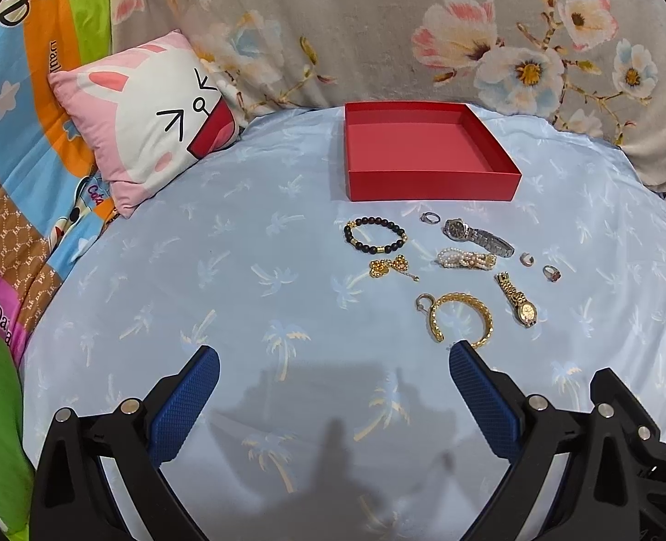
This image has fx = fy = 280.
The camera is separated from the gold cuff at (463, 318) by 23.7 centimeters.
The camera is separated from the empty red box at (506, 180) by 31.7 centimeters.
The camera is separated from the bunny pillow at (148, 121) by 37.7 centimeters.
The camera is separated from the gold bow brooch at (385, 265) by 28.6 centimeters.
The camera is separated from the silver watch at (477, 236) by 29.5 centimeters.
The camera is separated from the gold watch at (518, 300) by 23.1 centimeters.
